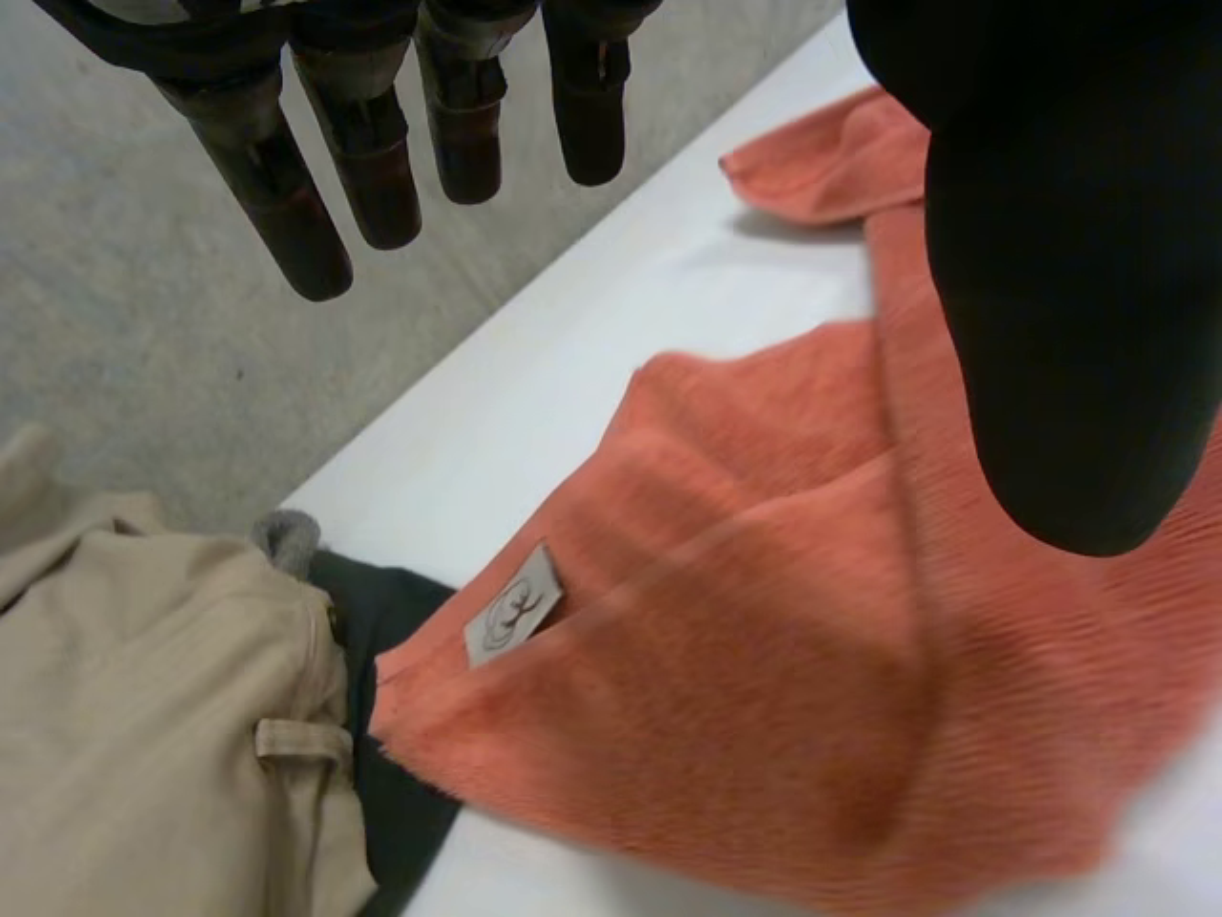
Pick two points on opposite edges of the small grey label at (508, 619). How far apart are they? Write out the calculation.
Real size ~ 4.9 cm
Edge pixels: (470, 662), (554, 569)
Size in the image = sqrt((554 - 470)**2 + (662 - 569)**2) = 125 px
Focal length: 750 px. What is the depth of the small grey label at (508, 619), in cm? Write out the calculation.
Depth = focal length * real size / size in the image = 750 * 4.9 / 125 = 29.4 cm
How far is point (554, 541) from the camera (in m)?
0.289
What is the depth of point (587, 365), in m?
0.469
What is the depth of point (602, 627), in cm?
23.8
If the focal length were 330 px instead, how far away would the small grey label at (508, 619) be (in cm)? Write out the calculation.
Depth = focal length * real size / size in the image = 330 * 4.9 / 125 = 12.9 cm
